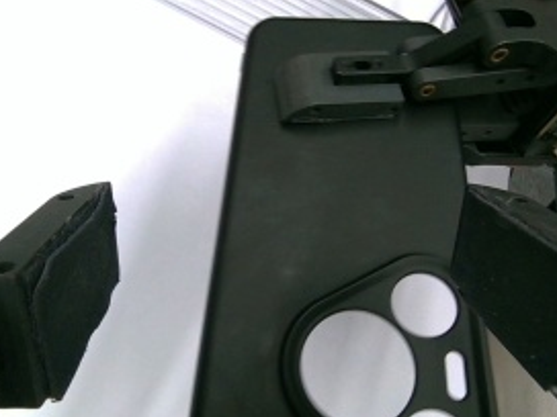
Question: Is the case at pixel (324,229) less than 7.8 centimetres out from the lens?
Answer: no

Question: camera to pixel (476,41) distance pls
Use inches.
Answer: The camera is 5.2 inches from pixel (476,41).

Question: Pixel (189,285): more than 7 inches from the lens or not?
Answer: yes

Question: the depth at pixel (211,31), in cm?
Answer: I'd estimate 30.6 centimetres.

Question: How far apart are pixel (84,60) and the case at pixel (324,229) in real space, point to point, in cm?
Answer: About 21.1 centimetres.

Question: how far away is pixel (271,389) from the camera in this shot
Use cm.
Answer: Roughly 12.2 centimetres.

